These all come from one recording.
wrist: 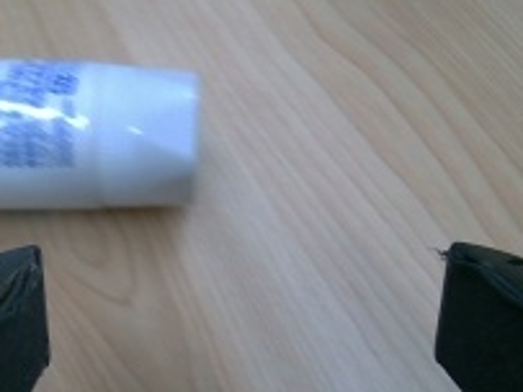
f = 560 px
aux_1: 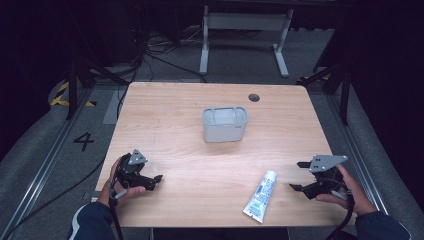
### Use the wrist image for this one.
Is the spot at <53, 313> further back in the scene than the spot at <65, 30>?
No.

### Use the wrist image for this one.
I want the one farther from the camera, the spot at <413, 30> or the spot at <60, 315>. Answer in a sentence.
Out of the spot at <413, 30> and the spot at <60, 315>, the one further from the camera is the spot at <413, 30>.

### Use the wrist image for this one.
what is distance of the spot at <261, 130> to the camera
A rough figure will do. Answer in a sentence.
The distance from the camera to the spot at <261, 130> is 19 cm.

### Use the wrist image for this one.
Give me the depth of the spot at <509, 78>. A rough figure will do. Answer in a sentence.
The spot at <509, 78> lies at roughly 23 cm from the camera.

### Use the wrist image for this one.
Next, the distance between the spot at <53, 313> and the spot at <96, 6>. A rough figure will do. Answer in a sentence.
Going straight from the spot at <53, 313> to the spot at <96, 6> covers 11 cm.

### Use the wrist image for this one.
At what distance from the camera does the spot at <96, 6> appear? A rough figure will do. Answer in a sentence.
As far as I can tell, the spot at <96, 6> is 20 cm from the camera.

